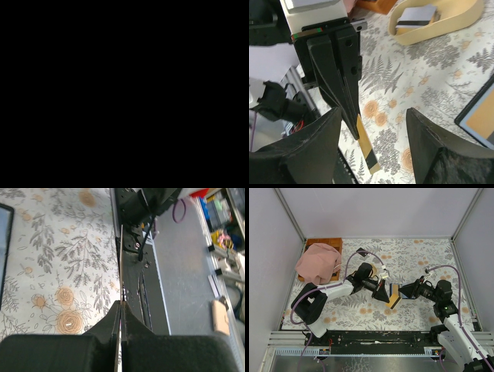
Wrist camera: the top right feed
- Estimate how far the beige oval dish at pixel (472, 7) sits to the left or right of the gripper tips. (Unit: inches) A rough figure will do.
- Right 6 inches.
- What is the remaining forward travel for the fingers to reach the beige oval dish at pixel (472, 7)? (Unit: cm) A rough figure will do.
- 23 centimetres.
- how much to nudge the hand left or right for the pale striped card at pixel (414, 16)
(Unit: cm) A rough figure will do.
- Right 9 centimetres.
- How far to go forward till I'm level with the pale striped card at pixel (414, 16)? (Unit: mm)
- 304 millimetres.
